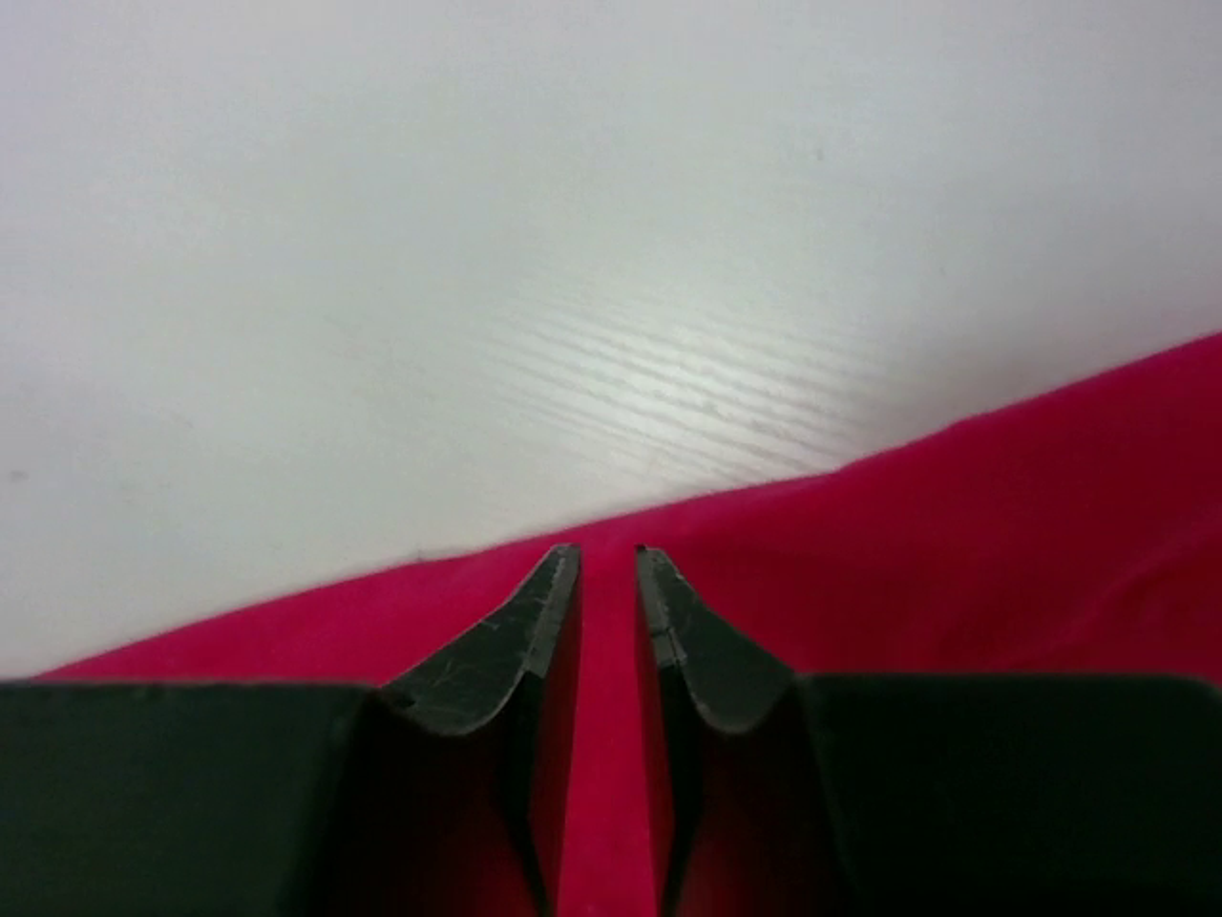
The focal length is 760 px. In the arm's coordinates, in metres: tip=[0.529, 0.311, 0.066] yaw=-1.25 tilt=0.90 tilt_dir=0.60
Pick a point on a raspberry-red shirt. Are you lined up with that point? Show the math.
Raspberry-red shirt: pixel (993, 518)
Where the gripper would land, going straight down: (671, 534)
Error right in the image ≈ 0.076 m
Error up in the image ≈ 0.006 m
Image right, in the arm's axes = (cos(yaw), sin(yaw)) = (cos(-1.25), sin(-1.25)) = (0.315, -0.949)
Image up, in the arm's axes = (-sin(yaw), cos(yaw)) = (0.949, 0.315)
Move = error right × image right + error up × image up = 0.076 × (0.315, -0.949) + 0.006 × (0.949, 0.315) = (0.030, -0.070) m
Goal = tip + move = (0.529, 0.311) + (0.030, -0.070) = (0.559, 0.241) m
Distance to move = √(0.030² + (-0.070)²) = 0.076 m
Lined up (within 0.02 m)? 0.076 ≥ 0.02, so no
